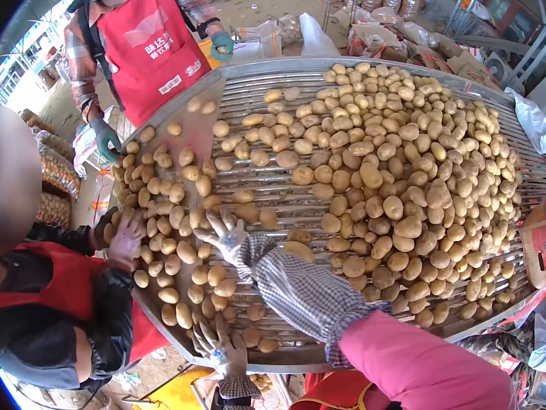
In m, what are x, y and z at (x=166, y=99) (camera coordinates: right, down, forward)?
(-0.417, -0.407, 0.707)

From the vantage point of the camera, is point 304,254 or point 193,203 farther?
point 193,203

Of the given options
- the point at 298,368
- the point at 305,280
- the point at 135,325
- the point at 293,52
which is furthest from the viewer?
the point at 293,52

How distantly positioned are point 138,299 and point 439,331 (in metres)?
0.874

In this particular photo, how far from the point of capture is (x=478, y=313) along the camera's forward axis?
378mm

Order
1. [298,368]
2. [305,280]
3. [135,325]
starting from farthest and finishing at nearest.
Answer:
[135,325]
[298,368]
[305,280]

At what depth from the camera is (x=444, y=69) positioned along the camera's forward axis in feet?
4.104

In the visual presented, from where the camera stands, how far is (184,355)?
1.452 ft

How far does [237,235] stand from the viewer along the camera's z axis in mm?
502

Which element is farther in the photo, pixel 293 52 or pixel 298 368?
pixel 293 52

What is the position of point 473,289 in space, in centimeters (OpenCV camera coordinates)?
(57.5, 24.2, 39.7)

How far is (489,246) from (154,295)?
99.1 centimetres

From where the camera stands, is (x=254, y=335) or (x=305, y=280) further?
(x=254, y=335)

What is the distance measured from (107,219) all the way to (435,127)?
94.4 cm

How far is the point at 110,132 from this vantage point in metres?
0.564

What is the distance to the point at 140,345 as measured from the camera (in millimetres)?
485

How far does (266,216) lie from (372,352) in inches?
15.99

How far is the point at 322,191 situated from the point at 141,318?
657 mm

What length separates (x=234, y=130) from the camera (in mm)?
685

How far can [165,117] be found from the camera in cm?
74.4

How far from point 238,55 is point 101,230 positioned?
3.442ft

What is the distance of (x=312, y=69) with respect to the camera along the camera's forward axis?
2.354ft

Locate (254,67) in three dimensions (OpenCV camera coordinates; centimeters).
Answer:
(-8.4, -54.1, 74.2)
